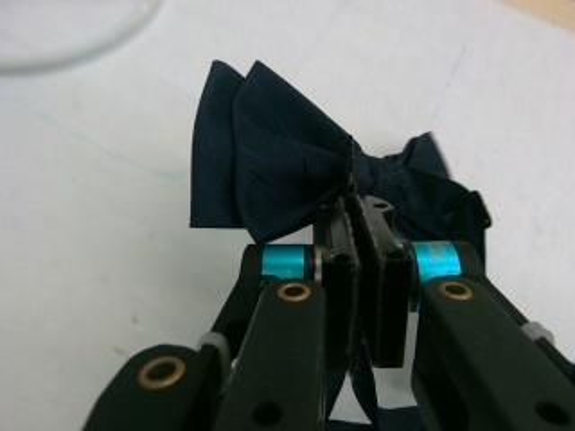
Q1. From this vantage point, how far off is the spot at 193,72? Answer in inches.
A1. 7.5 in

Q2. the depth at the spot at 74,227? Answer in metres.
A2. 0.156 m

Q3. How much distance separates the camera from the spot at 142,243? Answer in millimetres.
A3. 155 mm

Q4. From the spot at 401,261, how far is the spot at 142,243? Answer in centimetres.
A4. 11.1 cm

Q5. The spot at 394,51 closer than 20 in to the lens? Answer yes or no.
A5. yes

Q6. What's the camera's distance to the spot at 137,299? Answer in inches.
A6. 5.8 in

